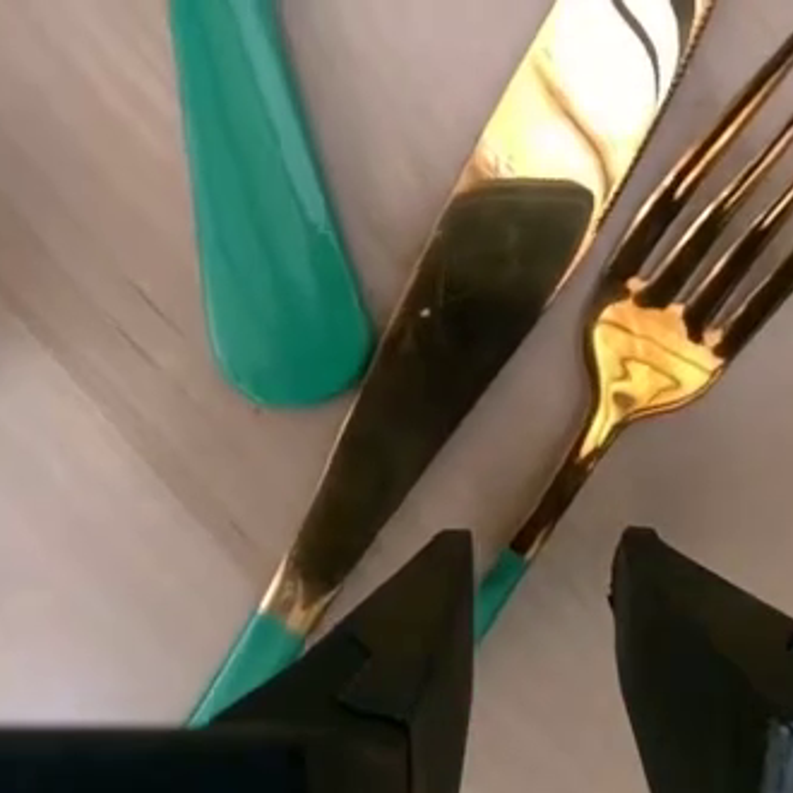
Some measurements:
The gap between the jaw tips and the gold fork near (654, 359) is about 32mm.
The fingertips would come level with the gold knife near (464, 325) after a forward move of 11mm.
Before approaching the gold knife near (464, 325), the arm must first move 12mm left and 30mm up.
